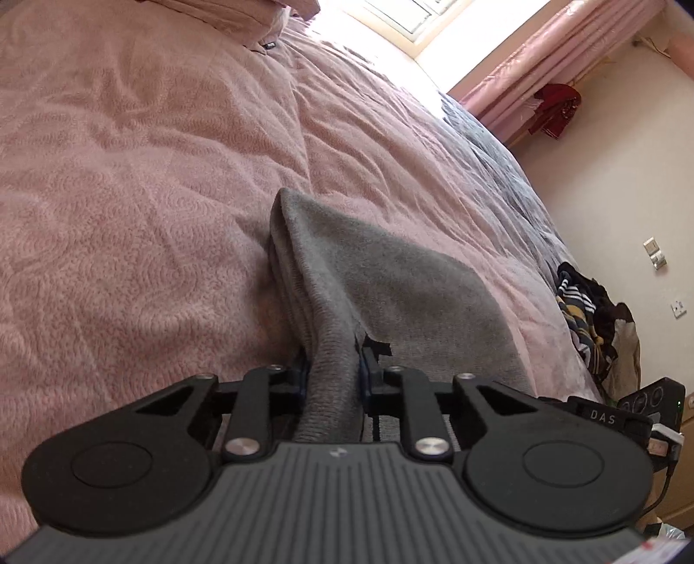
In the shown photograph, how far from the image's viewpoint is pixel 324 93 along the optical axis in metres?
0.412

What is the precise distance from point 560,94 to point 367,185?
6.759ft

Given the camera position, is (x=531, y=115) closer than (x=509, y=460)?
No

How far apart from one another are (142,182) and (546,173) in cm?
231.1

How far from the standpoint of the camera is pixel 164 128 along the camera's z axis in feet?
0.700

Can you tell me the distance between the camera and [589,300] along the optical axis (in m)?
0.635

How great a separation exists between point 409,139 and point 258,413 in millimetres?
502

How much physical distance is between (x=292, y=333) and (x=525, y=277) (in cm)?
49.1

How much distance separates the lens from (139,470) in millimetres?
46

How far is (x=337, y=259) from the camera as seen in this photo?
7.62 inches

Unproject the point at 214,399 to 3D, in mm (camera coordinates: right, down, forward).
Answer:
(-36, 36, 86)

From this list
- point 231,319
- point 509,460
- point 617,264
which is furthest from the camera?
point 617,264

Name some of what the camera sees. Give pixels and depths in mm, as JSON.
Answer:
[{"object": "pink bedspread", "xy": [130, 174], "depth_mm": 155}, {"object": "grey knit garment", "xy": [382, 278], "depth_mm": 205}]

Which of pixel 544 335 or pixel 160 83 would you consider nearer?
pixel 160 83

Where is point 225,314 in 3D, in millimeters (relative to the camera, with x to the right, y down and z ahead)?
(-53, 17, 146)

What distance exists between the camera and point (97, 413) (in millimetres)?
90

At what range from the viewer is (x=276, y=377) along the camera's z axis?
0.100 m

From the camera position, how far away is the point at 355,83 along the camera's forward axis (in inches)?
21.20
